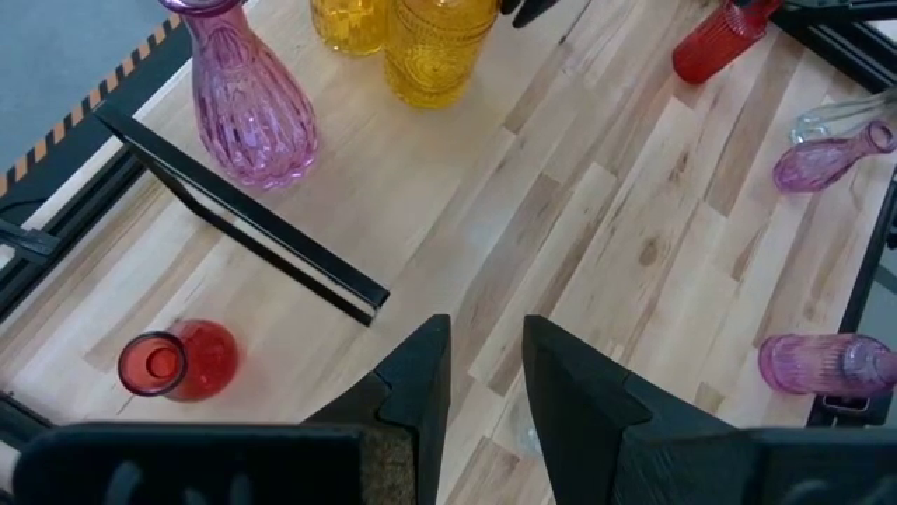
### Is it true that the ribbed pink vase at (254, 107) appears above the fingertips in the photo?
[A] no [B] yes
[B] yes

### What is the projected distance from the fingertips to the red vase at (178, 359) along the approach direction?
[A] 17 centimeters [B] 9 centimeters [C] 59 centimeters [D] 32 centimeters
[A] 17 centimeters

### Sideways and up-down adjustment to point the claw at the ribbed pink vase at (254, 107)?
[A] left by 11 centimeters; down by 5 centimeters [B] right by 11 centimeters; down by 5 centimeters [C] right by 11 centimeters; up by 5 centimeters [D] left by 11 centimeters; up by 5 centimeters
[D] left by 11 centimeters; up by 5 centimeters

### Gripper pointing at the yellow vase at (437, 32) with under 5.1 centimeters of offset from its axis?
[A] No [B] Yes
[A] No

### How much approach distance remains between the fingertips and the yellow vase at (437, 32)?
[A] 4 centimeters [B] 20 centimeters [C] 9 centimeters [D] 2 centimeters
[B] 20 centimeters

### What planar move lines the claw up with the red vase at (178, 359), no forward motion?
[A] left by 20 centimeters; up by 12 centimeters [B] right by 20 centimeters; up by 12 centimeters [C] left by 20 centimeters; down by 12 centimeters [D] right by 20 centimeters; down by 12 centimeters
[C] left by 20 centimeters; down by 12 centimeters

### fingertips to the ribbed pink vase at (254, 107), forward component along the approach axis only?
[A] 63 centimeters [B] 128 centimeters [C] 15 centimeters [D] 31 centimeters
[C] 15 centimeters

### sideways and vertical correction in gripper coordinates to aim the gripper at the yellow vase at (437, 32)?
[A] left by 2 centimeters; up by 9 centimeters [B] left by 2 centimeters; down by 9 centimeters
[A] left by 2 centimeters; up by 9 centimeters

